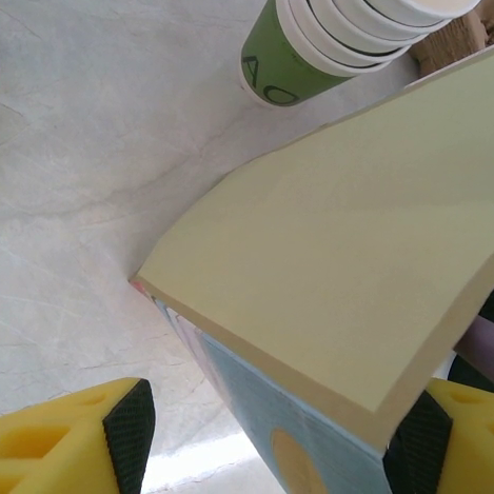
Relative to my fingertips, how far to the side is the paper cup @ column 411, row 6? Just about 6.3 cm to the right.
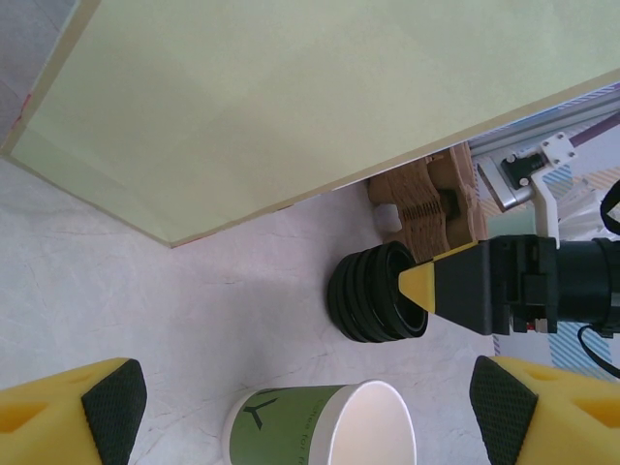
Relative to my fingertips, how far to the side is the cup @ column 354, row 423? Just about 3.4 cm to the right.
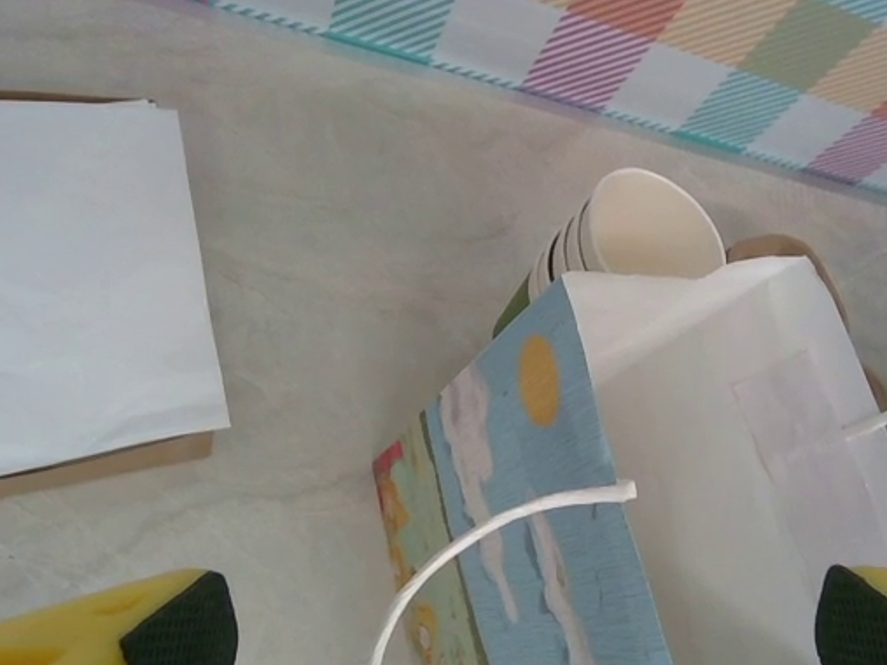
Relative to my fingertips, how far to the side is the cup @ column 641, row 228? Just about 7.1 cm to the right.
